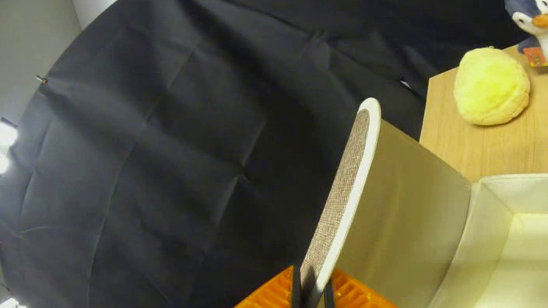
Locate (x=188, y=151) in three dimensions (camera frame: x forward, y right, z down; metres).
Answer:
(0.819, -0.285, -0.012)

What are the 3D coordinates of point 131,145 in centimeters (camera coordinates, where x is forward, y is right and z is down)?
(77.9, -48.7, -3.6)

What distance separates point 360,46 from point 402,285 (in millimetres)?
878

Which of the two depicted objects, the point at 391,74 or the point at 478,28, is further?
the point at 391,74

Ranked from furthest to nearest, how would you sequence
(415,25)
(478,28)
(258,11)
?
(258,11)
(415,25)
(478,28)

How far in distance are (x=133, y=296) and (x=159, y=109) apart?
77.0 centimetres

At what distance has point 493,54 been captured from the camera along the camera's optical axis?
30.0cm

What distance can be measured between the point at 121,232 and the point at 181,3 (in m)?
1.043

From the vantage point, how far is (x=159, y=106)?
821 mm

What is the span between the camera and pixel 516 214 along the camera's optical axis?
8.92 inches

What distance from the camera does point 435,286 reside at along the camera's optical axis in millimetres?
182

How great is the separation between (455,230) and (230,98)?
32.19 inches

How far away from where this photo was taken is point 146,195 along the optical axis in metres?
0.762

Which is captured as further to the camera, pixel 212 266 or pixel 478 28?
pixel 212 266

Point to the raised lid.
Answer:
[346,201]

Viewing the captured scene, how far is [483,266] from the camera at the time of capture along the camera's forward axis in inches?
8.04

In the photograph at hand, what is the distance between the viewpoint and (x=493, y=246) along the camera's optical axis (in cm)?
21.1

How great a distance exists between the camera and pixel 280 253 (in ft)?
2.701
